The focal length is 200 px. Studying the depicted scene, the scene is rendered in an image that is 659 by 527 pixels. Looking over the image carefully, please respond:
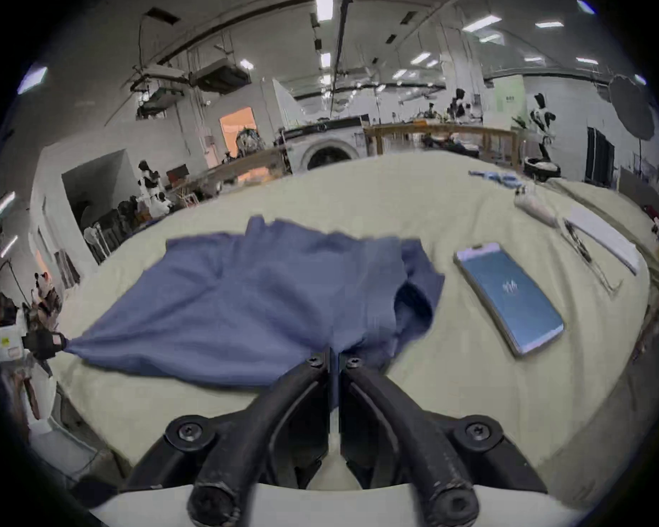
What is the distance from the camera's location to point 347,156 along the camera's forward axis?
1.38 meters

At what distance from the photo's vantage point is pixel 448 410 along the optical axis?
3.87 inches

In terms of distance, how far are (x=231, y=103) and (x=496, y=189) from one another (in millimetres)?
7063

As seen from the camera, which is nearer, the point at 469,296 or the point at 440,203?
the point at 469,296

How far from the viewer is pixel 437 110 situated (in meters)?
4.43

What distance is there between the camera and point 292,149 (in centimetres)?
131.6

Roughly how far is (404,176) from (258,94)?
21.404 feet

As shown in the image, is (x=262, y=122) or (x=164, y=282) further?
(x=262, y=122)

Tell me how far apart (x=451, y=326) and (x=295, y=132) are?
1525mm

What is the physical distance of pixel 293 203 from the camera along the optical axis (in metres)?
0.52

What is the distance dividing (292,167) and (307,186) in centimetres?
88.9

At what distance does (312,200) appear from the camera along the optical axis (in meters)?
0.49

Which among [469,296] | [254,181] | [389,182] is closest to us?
[469,296]

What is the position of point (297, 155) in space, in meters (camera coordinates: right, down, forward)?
(-0.237, -0.797, 1.348)

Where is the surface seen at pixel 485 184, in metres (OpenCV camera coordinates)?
(0.404, -0.205, 0.395)

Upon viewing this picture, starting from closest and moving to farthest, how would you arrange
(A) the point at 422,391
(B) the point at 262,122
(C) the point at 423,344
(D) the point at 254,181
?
(A) the point at 422,391, (C) the point at 423,344, (D) the point at 254,181, (B) the point at 262,122

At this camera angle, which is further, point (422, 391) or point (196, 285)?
point (196, 285)

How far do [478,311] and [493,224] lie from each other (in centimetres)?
18.7

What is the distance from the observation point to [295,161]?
137.6 centimetres

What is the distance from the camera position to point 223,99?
4.29 metres

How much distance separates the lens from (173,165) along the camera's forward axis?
4.11 meters

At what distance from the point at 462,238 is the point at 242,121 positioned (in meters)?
6.91

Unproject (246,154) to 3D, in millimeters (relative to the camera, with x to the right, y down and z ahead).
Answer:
(-709, -927, 1478)
